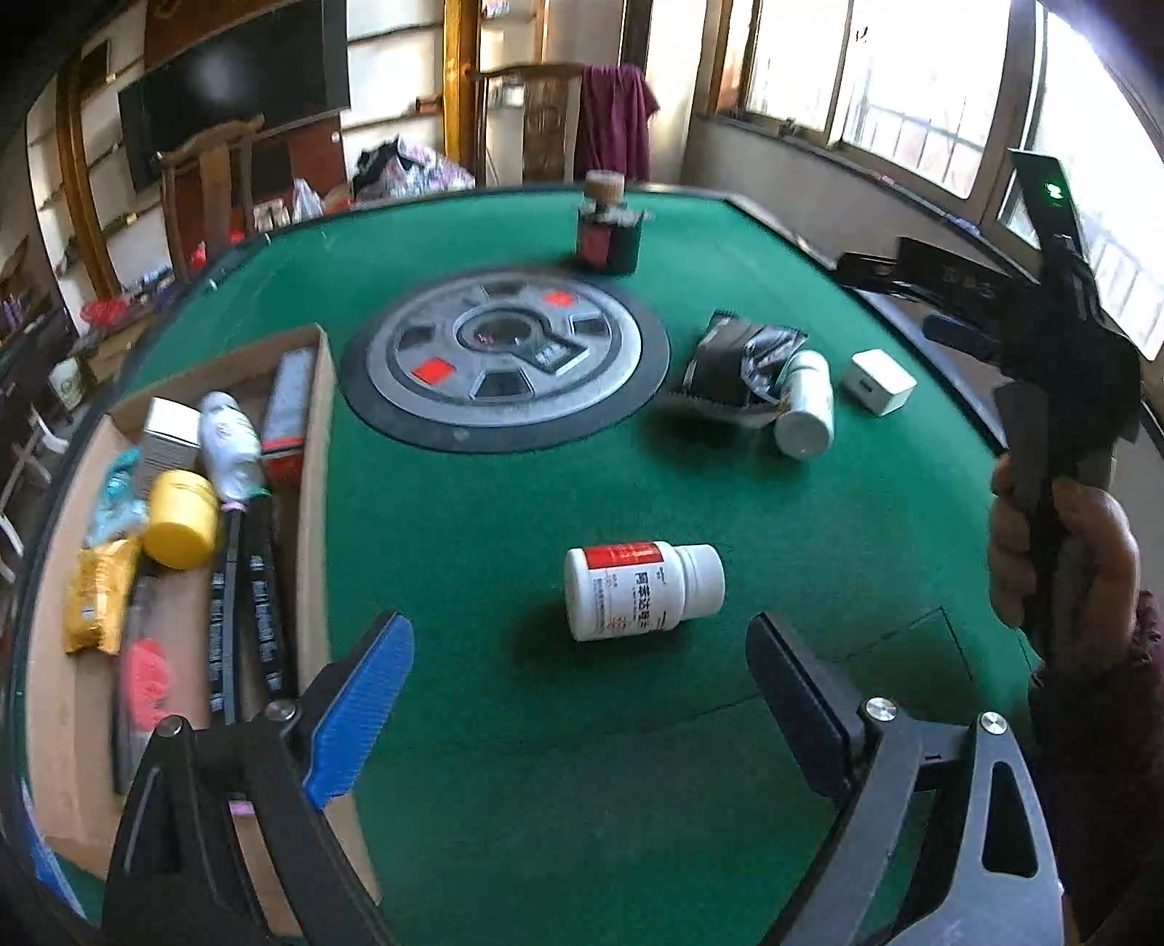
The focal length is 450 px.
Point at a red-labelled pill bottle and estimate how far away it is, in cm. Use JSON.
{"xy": [644, 590], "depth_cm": 15.0}
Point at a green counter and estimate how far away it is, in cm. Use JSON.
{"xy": [508, 765], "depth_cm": 13.7}
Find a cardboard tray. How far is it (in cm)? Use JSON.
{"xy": [312, 465], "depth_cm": 17.7}
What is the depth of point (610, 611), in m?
0.148
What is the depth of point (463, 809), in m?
0.125
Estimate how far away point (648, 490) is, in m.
0.219
